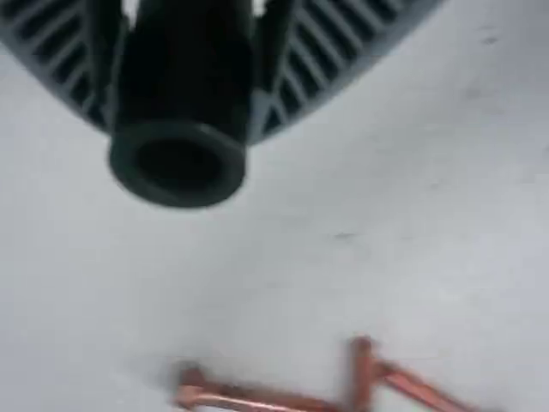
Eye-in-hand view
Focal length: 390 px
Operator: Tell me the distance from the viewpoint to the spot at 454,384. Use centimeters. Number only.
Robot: 20.5
